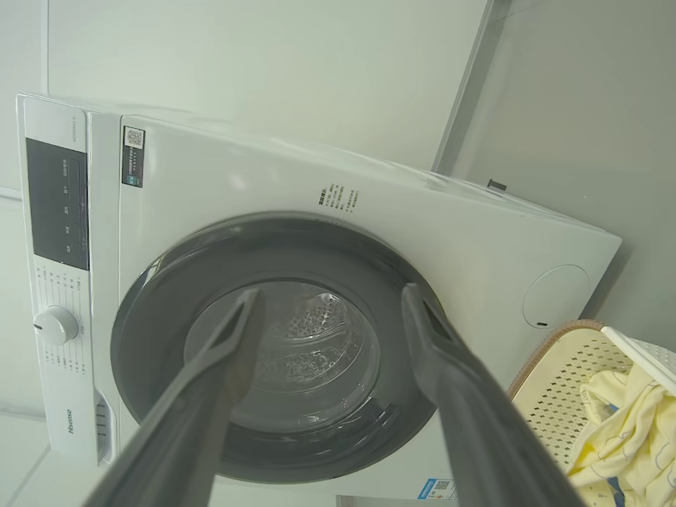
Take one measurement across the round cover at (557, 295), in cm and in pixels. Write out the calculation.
Physical size: about 11.0 cm
Endpoints: (523, 313), (589, 280)
Size in the image = sqrt((589 - 523)^2 + (313 - 280)^2) = 74 px
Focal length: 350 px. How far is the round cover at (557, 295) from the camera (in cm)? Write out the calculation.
Distance = focal length * physical size / size in the image = 350 * 11.0 / 74 = 52.0 cm
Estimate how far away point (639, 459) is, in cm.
36.7
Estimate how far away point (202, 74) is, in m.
0.944
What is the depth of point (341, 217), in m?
0.445
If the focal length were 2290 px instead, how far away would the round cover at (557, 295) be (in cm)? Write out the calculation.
Distance = focal length * physical size / size in the image = 2290 * 11.0 / 74 = 340.4 cm
